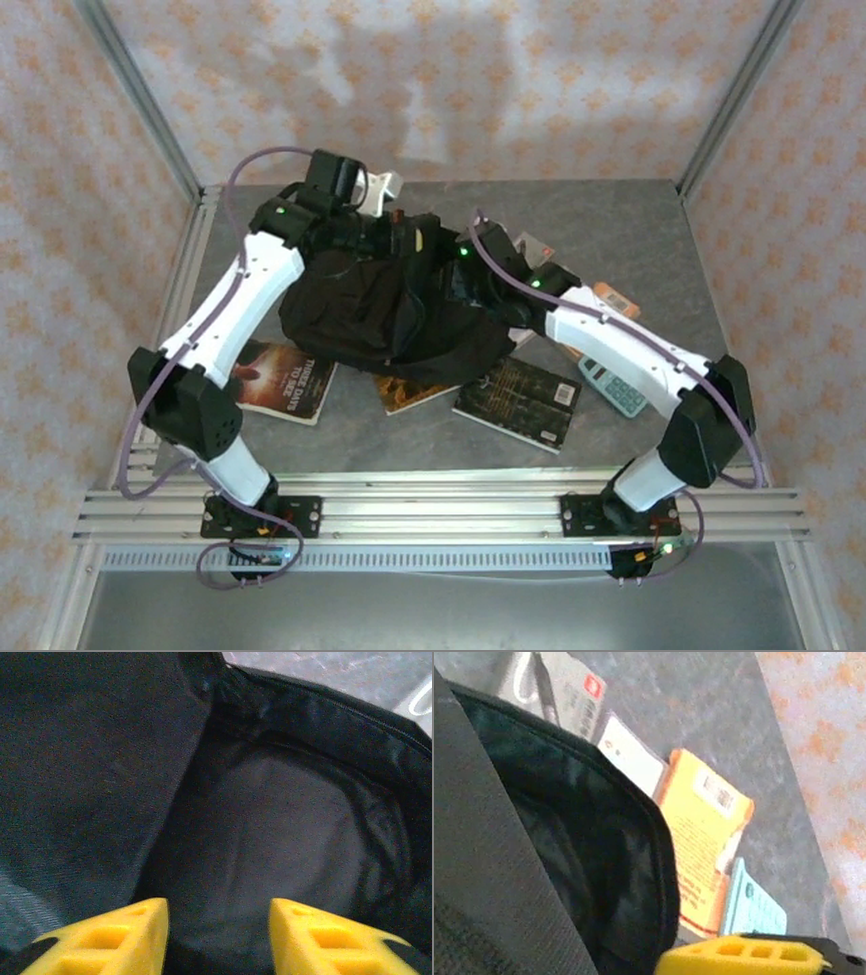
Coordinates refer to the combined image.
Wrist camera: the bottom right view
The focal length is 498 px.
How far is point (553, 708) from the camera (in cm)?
39.3
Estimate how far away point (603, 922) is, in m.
0.335
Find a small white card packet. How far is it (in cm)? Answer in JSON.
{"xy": [550, 684], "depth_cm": 39.5}
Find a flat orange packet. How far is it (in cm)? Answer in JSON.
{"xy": [704, 823], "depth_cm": 50.9}
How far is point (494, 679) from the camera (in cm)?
40.7
